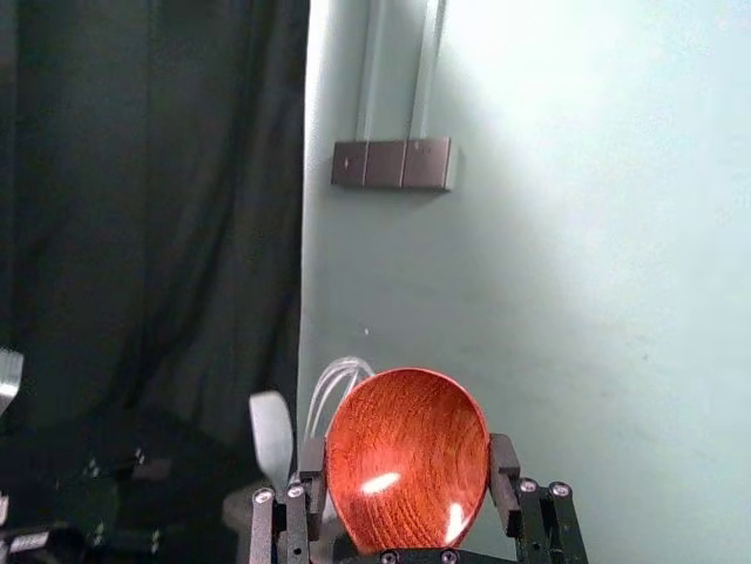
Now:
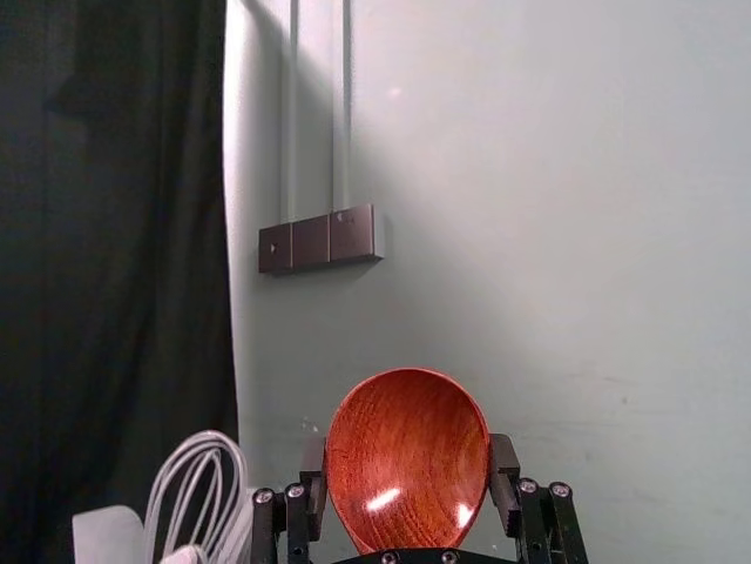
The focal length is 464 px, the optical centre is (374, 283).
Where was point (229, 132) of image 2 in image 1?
[314, 36]
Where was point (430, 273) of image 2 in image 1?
[494, 212]
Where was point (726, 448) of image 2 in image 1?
[725, 408]
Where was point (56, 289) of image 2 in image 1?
[158, 182]
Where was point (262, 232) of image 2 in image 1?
[337, 145]
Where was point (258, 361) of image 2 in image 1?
[321, 263]
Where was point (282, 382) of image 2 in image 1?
[341, 286]
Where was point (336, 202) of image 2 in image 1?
[413, 128]
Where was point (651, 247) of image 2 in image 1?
[711, 226]
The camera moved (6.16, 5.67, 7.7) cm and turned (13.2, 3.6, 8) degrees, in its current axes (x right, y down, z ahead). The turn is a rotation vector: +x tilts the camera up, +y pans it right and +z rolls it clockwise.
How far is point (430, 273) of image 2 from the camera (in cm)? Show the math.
In image 1: (494, 212)
Lens distortion: small
Without the rotation = (494, 212) rotated by (-13.2, -3.6, -8) degrees = (459, 306)
Shift in y = 306 - 273 = 33 px
Pixels from centre = 306 - 283 = 23 px
Depth = (focal length · move down - pixels from centre · move ahead) / shift = (464 · 5.67 - 23 · 7.7) / 33 = (2630.88 - 177.1) / 33 = 2453.78 / 33 = 74.4 cm
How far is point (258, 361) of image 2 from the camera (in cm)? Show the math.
In image 1: (321, 263)
Lens distortion: small
Without the rotation = (321, 263) rotated by (-13.2, -3.6, -8) degrees = (295, 381)
Shift in x = 295 - 258 = 37 px
Pixels from centre = 295 - 374 = -79 px
Depth = (focal length · move right - pixels from centre · move ahead) / shift = (464 · 6.16 - (-79) · 7.7) / 37 = (2858.24 - (-608.3)) / 37 = 3466.54 / 37 = 93.7 cm
